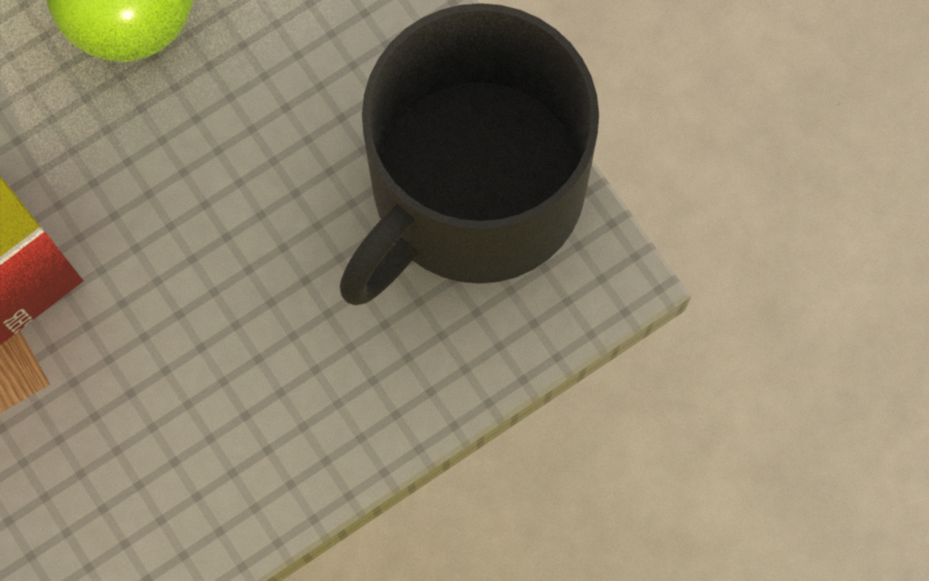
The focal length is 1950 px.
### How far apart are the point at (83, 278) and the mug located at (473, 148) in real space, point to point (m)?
0.169m

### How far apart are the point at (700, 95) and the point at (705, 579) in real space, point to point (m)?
0.389m

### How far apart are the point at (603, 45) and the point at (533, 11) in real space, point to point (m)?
0.063m

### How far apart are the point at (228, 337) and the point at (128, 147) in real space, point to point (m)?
0.092m

